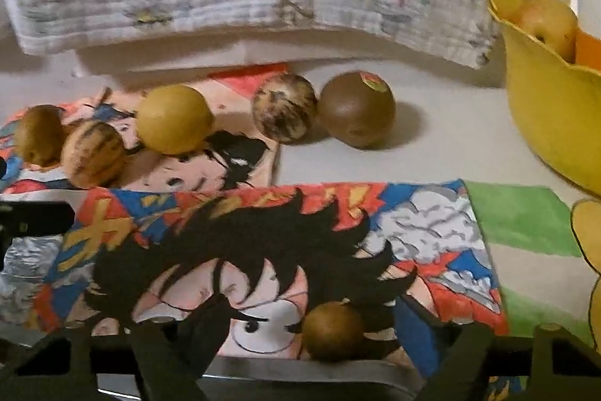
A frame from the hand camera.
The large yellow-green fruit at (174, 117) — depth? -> 27.6 cm
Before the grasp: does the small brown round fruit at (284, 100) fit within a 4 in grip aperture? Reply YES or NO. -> YES
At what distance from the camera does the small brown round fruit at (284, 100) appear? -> 27.4 cm
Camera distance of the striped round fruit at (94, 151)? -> 25.4 cm
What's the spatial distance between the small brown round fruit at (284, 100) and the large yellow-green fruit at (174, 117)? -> 8.2 cm
